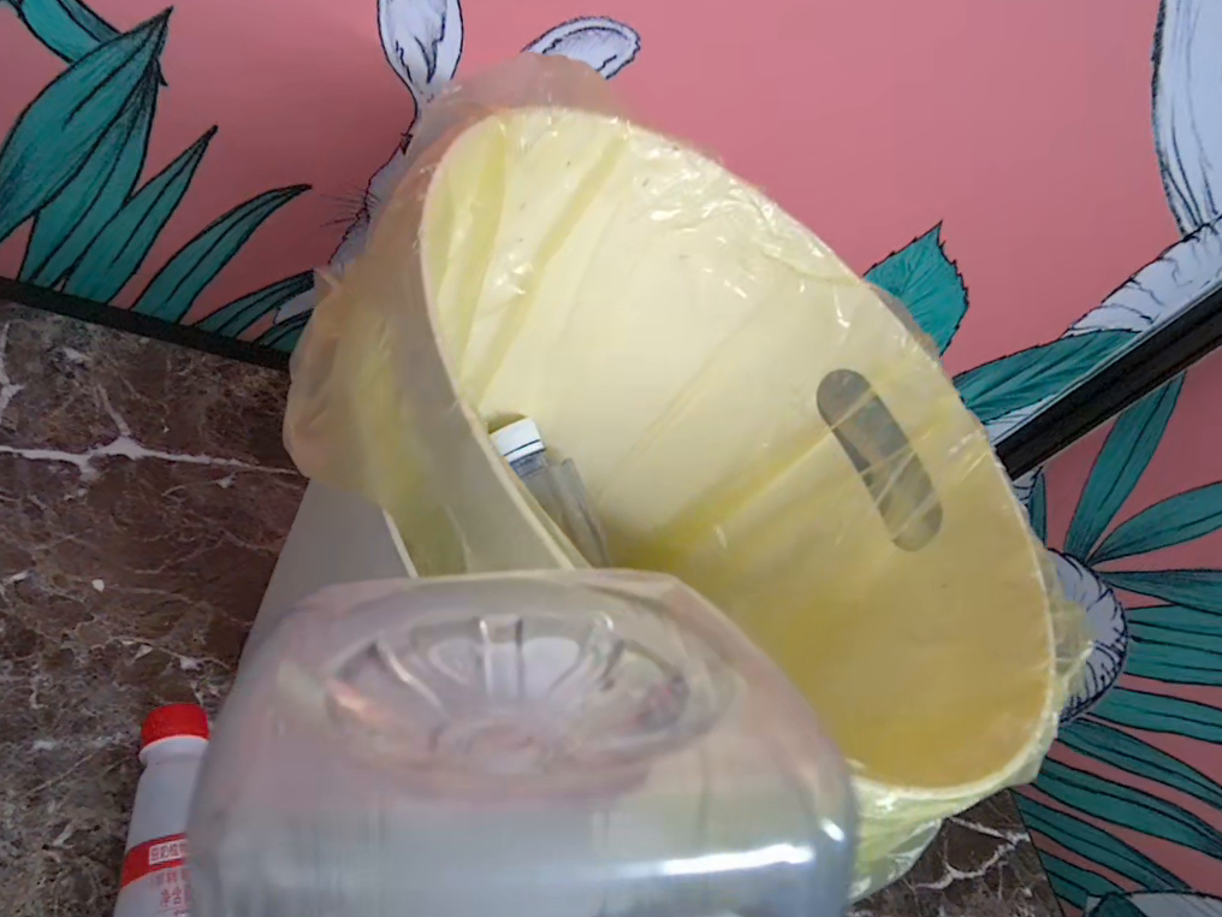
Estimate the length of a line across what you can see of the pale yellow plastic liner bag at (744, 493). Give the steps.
Real span ≈ 25.1 cm
Endpoints: (373, 227), (1056, 718)
Apparent span = √((1056 - 373)² + (718 - 227)²) = 841 px
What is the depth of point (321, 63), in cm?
45.4
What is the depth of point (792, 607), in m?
0.391
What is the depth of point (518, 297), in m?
0.375
